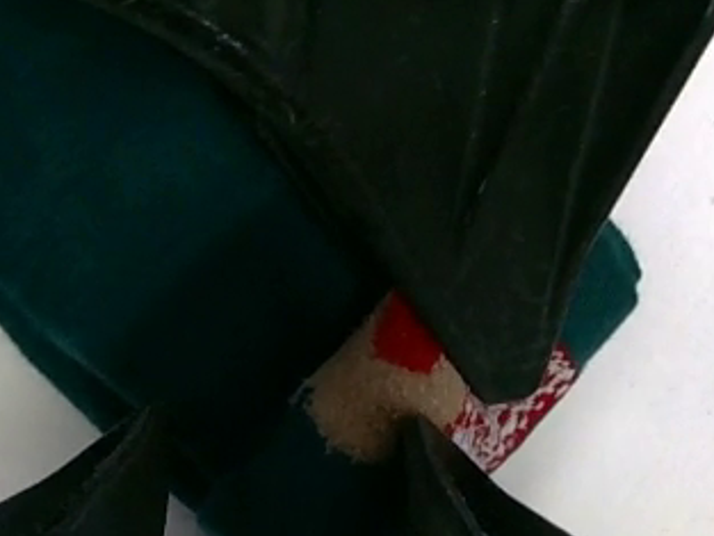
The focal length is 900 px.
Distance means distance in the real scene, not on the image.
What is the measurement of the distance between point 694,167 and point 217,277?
12.2 cm

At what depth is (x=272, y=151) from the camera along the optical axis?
169mm

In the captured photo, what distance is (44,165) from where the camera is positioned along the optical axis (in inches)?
6.16

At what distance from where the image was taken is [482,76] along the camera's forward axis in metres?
0.121

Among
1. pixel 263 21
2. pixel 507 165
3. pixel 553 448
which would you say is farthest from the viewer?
pixel 553 448

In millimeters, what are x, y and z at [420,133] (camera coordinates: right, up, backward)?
(8, 18, -121)

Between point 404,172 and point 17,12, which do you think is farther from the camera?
point 17,12

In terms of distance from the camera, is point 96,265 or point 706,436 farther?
point 706,436

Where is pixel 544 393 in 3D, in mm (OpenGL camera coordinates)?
(34, -23, -164)

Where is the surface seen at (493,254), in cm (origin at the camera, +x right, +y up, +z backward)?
(2.0, 0.2, -13.5)

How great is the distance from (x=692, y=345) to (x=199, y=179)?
0.122 m

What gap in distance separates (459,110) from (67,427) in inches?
3.52

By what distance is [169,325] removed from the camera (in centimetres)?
16.1

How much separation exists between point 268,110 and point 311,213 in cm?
6.2

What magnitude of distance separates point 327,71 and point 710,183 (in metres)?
0.141

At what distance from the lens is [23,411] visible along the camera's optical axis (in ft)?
0.507

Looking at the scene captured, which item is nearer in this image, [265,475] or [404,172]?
[404,172]

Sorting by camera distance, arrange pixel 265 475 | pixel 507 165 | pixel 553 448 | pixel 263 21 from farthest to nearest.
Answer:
pixel 553 448
pixel 265 475
pixel 507 165
pixel 263 21

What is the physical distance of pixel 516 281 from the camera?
0.139 meters

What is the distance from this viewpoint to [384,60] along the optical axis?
115 mm

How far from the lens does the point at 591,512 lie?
7.67 inches

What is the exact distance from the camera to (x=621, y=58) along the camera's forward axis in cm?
12.7
